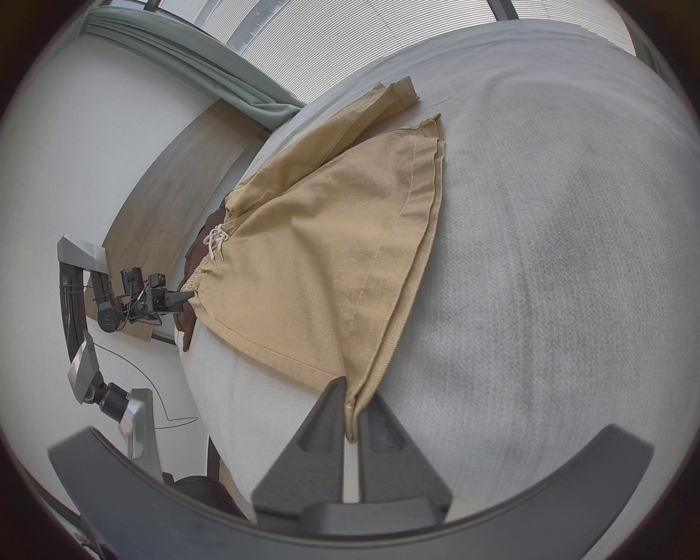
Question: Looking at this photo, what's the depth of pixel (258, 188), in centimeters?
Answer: 25.6 centimeters

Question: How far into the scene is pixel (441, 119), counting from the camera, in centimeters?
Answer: 13.1 centimeters

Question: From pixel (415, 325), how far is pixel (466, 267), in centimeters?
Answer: 3.8 centimeters

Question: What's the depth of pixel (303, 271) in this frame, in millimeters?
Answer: 149 millimeters

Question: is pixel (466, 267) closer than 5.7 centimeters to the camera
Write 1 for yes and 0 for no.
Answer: 0

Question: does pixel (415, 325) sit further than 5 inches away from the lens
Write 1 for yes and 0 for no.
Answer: 0

